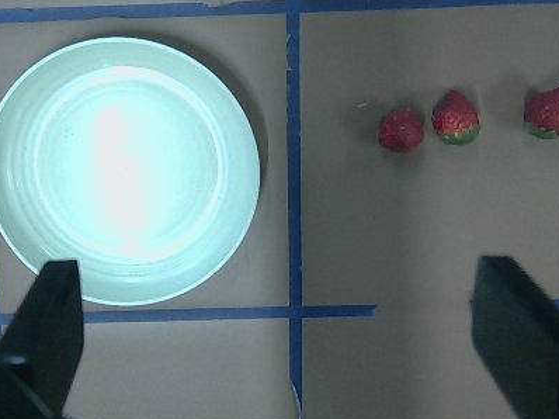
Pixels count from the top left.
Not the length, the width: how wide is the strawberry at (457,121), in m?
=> 0.034m
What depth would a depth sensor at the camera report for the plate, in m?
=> 0.485m
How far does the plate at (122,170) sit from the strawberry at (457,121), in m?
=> 0.240m
